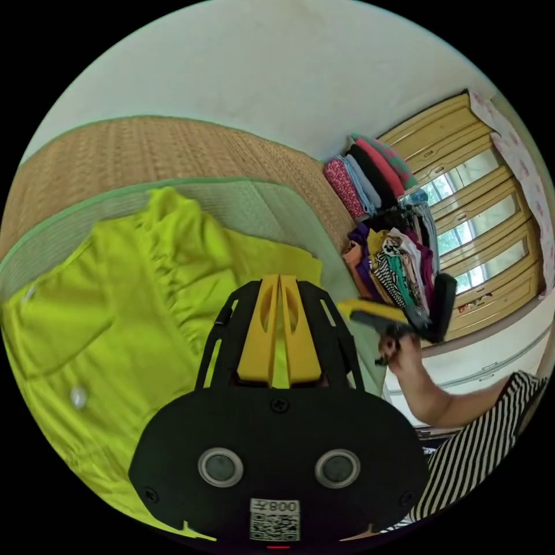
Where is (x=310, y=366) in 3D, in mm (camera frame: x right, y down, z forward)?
(13, 36, 64)

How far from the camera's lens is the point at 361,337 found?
1.400 ft

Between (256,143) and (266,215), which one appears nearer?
(266,215)

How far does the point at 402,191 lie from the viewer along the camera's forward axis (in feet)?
2.080

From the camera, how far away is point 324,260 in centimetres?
42.2

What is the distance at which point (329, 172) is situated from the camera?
28.60 inches

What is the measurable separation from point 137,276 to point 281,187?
1.350ft

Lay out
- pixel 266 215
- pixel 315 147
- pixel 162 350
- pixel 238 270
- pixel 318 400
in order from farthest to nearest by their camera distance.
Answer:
pixel 315 147 → pixel 266 215 → pixel 238 270 → pixel 162 350 → pixel 318 400

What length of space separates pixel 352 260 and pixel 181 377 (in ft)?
1.633

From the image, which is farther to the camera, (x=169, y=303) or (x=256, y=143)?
(x=256, y=143)

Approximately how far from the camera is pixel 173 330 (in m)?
0.153

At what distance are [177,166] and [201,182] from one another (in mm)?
62

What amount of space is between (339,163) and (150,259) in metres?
0.925

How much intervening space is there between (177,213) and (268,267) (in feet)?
0.559

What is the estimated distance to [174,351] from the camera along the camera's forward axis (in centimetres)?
14.8

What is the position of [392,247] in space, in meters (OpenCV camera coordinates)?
(0.376, -0.119, 0.457)

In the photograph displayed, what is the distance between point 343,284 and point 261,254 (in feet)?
0.900

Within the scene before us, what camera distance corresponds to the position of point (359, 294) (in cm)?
49.9

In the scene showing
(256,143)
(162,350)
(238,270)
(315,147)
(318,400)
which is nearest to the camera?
(318,400)

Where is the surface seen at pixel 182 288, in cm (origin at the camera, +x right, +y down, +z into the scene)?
(-11.2, 0.6, 16.9)

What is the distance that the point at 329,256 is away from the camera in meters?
0.448

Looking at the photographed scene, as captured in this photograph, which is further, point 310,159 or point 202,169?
point 310,159

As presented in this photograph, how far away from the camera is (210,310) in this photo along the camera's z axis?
186 mm
